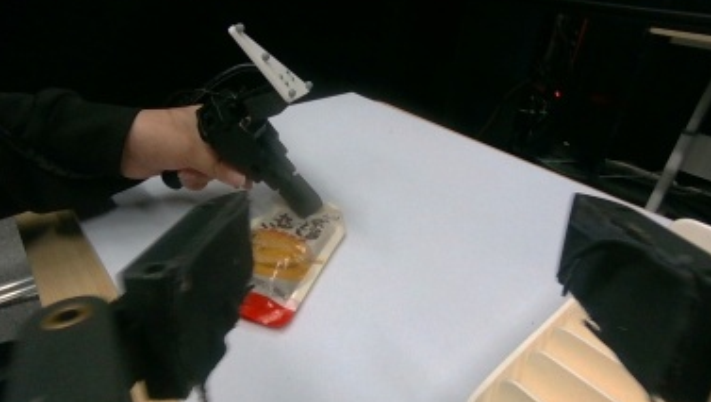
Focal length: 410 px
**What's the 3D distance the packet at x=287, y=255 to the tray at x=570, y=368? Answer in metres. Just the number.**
0.217

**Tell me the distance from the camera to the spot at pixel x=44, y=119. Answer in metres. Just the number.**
0.340

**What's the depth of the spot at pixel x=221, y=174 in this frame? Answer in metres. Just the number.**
0.369

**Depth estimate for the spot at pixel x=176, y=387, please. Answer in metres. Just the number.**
0.068

